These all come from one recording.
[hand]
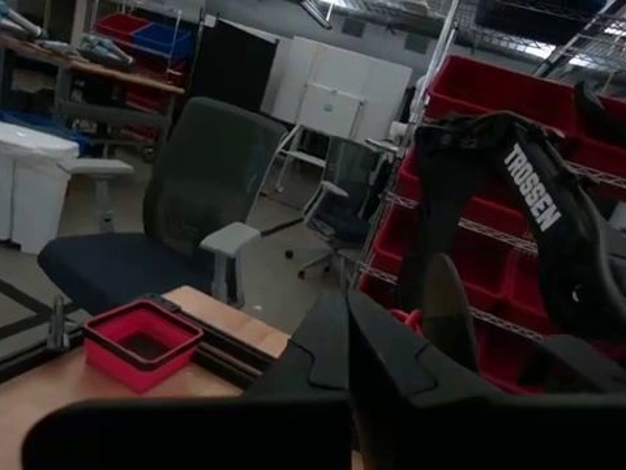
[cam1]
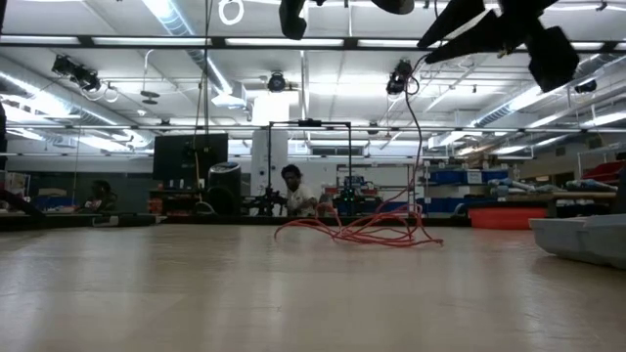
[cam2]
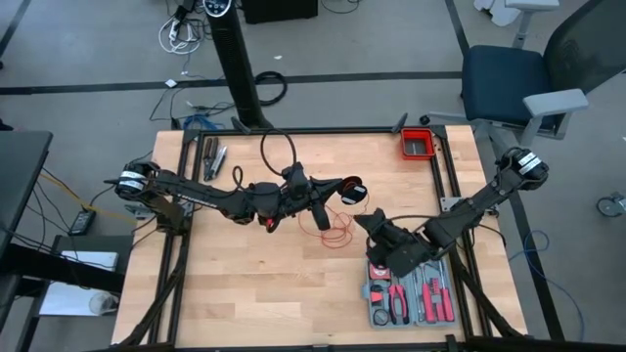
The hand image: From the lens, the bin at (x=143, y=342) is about 0.58m away.
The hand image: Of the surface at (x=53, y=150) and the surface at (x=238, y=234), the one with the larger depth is the surface at (x=53, y=150).
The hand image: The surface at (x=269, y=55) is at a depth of 4.55m.
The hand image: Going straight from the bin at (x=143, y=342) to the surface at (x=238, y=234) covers 0.67m.
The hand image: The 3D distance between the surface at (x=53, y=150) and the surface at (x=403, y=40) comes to 3.99m.
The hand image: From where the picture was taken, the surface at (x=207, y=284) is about 1.40m away.
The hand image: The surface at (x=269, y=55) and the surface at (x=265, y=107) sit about 0.62m from each other.
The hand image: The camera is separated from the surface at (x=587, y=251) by 0.27m.
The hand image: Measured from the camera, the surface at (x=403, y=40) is 4.78m away.
